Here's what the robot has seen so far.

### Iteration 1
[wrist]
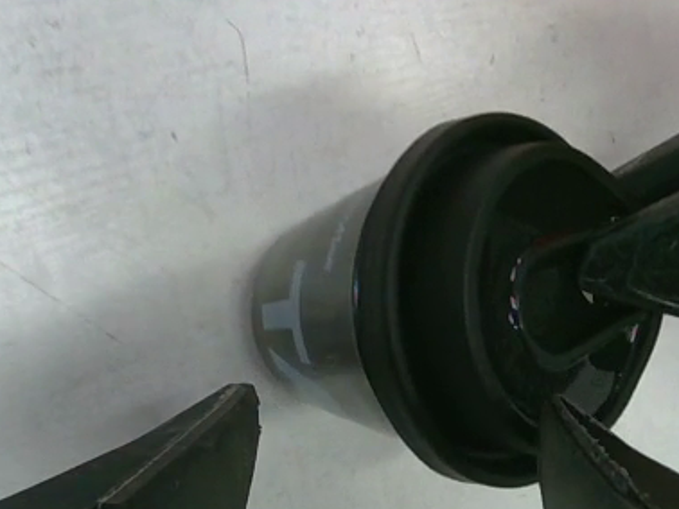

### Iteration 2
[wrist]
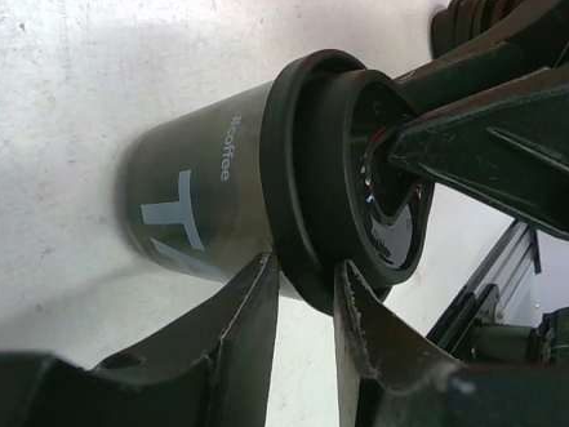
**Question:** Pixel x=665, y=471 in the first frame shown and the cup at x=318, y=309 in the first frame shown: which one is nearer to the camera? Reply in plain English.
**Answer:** Pixel x=665, y=471 in the first frame shown.

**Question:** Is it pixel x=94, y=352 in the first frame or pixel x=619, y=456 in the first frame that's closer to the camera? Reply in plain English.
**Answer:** Should be pixel x=619, y=456 in the first frame.

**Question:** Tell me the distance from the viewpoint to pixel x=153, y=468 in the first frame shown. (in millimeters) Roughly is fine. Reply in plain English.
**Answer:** Somewhere near 98 millimetres.

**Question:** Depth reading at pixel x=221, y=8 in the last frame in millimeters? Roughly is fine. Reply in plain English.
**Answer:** That's 260 millimetres.

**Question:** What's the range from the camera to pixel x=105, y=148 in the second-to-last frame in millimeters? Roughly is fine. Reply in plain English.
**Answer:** Looks like 225 millimetres.

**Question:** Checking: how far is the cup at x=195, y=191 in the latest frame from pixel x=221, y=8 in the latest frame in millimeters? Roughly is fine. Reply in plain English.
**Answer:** Looks like 134 millimetres.

